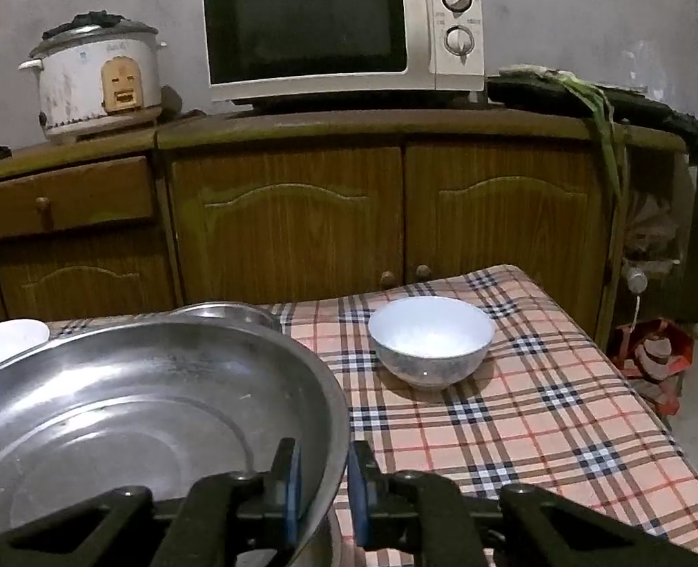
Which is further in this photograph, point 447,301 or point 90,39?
point 90,39

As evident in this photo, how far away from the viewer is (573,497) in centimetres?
36.3

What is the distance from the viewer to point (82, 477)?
178 millimetres

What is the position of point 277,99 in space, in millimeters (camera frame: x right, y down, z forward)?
(-123, -328, 868)

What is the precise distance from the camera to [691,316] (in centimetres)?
152.5

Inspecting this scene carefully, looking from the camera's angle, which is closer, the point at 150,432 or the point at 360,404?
the point at 150,432

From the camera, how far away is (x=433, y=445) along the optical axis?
0.442m

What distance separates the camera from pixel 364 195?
0.801m

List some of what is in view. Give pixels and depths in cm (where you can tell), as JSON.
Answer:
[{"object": "plate", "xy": [107, 420], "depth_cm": 20.8}, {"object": "small steel bowl", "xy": [220, 312]}]

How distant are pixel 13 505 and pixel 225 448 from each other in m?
0.094

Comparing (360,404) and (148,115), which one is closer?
(360,404)

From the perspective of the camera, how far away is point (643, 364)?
1064 millimetres

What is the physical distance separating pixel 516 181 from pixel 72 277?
0.785 meters

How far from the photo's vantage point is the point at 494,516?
0.085 meters

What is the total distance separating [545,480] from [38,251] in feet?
2.882

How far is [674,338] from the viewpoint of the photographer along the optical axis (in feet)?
3.541

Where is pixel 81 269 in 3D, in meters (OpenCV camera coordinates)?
(-0.477, -0.033, 0.835)

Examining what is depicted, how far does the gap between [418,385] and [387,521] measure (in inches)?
16.53
